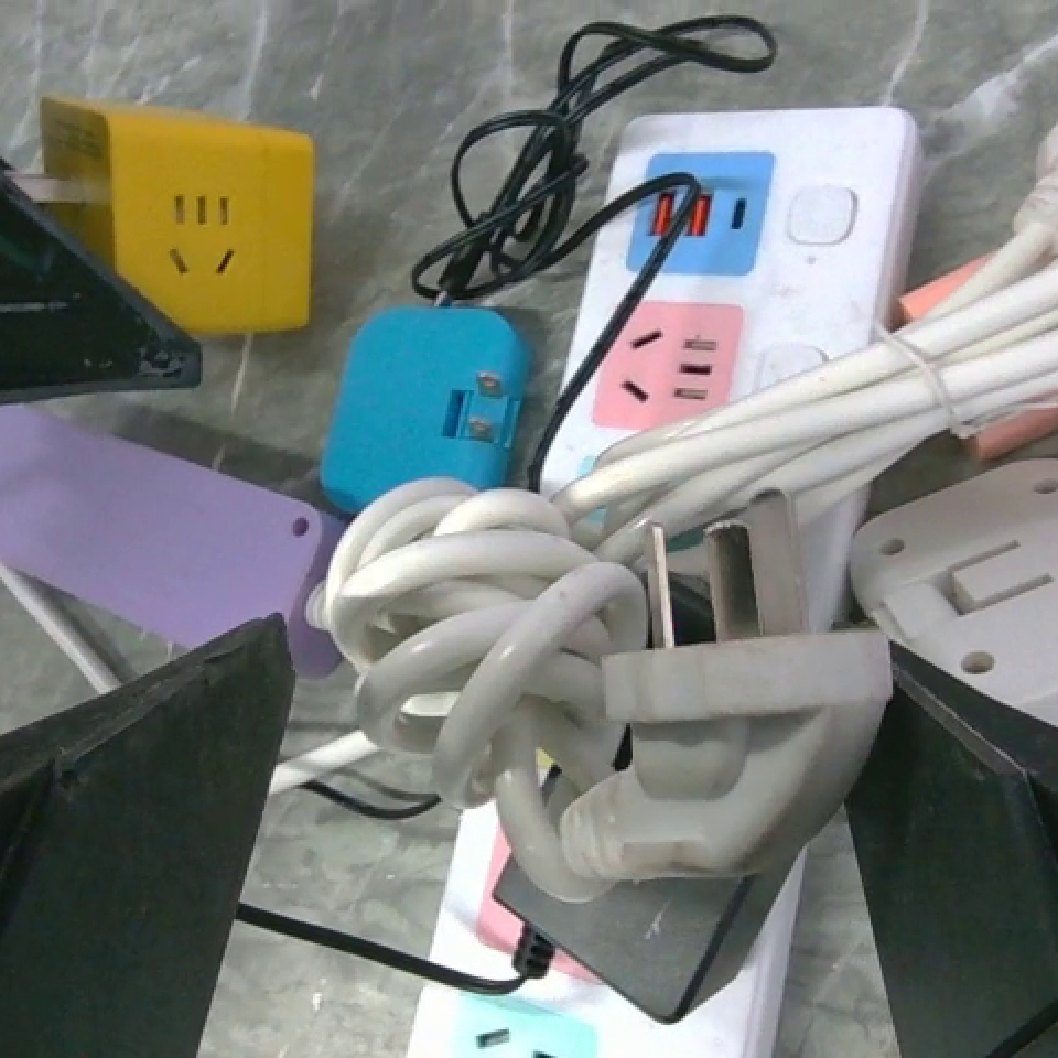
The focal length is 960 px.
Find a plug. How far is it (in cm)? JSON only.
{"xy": [752, 710], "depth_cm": 11.4}
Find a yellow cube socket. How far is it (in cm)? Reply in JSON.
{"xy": [186, 181], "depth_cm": 26.0}
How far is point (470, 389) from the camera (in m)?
0.273
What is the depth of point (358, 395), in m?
0.286
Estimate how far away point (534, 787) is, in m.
0.146
